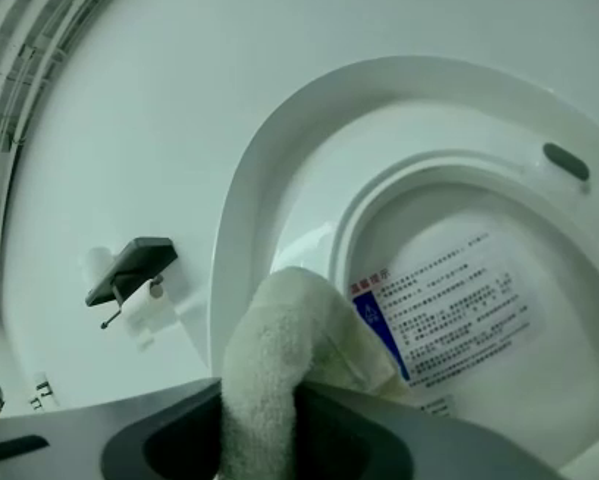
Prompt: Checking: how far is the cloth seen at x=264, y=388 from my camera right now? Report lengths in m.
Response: Depth: 0.07 m.

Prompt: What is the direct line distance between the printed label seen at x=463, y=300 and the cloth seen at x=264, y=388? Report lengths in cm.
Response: I get 16 cm.

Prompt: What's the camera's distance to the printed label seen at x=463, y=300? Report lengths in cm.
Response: The printed label seen at x=463, y=300 sits about 15 cm away.

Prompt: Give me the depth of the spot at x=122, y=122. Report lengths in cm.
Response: The spot at x=122, y=122 sits about 47 cm away.

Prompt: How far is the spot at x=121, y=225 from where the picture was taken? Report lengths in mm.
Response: About 463 mm from the camera.

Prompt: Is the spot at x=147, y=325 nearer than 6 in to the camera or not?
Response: Nope.

